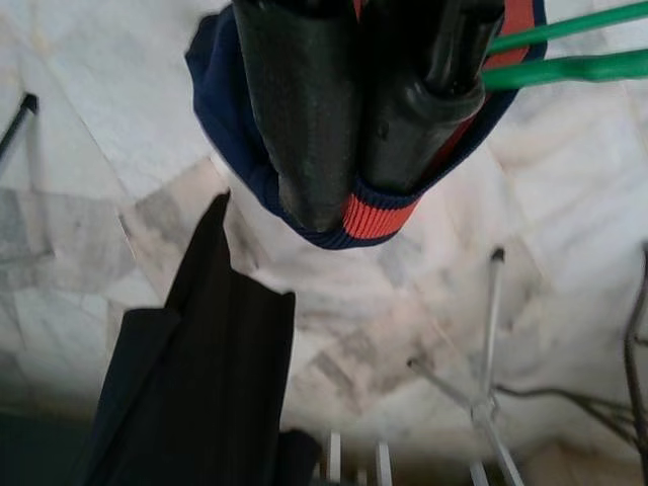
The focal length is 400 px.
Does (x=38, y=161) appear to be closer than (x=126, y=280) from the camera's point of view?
Yes

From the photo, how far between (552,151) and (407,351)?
0.651 m

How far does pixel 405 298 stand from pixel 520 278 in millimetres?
289

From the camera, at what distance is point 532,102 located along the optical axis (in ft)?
2.637

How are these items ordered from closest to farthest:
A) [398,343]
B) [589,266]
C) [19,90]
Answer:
[19,90] → [589,266] → [398,343]

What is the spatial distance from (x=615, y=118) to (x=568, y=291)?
0.431 metres

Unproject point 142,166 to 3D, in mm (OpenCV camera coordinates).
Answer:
(-398, -181, 887)

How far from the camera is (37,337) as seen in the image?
1253 mm

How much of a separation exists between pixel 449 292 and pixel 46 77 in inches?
39.54

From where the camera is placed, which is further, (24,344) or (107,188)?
(24,344)

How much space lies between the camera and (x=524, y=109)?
811 millimetres

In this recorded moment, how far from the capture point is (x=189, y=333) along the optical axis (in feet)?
1.786

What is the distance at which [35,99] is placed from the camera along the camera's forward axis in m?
0.811

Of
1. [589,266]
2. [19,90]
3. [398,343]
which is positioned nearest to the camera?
[19,90]

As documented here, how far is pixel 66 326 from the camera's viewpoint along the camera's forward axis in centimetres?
121.3

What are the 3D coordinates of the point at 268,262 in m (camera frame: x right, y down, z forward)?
(-0.137, 0.033, 1.016)

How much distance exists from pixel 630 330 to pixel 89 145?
1.294 meters

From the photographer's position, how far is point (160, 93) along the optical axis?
2.609 ft

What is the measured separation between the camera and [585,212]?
91.1 cm

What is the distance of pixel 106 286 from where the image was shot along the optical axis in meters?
1.104

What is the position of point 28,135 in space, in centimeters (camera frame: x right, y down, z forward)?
(-62.7, -24.3, 85.7)

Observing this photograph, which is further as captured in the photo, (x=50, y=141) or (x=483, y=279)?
(x=483, y=279)

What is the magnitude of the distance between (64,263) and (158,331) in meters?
0.757
